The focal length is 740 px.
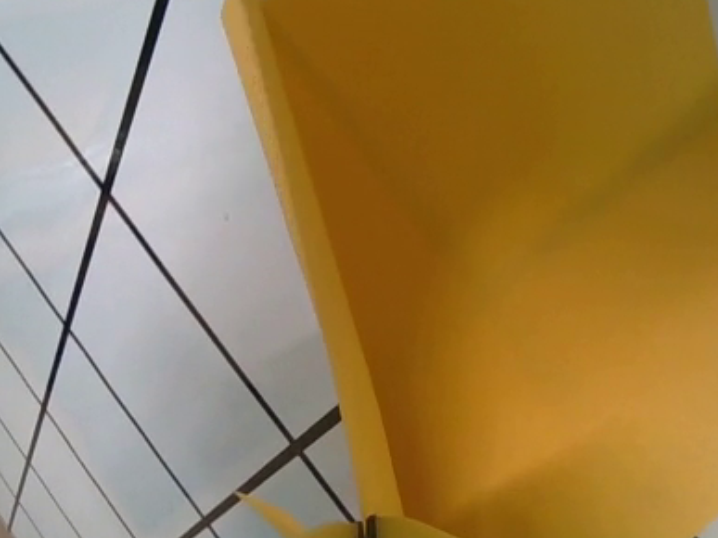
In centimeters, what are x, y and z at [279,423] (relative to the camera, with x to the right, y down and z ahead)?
(-2.4, 4.6, 21.7)

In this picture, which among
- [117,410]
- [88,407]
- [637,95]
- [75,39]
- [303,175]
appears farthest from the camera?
[88,407]

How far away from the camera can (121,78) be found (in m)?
0.20

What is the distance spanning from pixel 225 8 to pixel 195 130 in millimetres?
35

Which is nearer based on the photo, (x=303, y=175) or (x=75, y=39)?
(x=303, y=175)

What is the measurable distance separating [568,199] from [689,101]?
0.078ft

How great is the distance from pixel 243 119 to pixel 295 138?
23mm

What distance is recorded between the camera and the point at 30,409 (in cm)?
40.2

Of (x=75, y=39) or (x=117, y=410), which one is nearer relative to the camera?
(x=75, y=39)

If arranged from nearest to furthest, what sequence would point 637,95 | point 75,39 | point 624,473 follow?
1. point 637,95
2. point 624,473
3. point 75,39

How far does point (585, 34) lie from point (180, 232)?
0.442ft

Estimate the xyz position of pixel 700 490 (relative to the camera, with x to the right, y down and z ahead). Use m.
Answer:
(0.058, 0.038, 0.123)

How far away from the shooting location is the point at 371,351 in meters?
0.16

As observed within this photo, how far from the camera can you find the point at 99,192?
9.26 inches

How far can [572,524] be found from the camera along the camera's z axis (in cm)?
14.3

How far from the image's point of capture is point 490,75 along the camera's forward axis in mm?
120

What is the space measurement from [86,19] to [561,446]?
0.16m

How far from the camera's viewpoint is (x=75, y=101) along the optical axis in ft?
0.72

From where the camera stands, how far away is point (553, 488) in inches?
5.61

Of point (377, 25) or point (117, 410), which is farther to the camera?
point (117, 410)

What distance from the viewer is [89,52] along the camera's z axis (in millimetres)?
203

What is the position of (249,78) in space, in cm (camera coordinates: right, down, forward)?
(-2.4, -4.2, 16.2)

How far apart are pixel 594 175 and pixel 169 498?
254mm
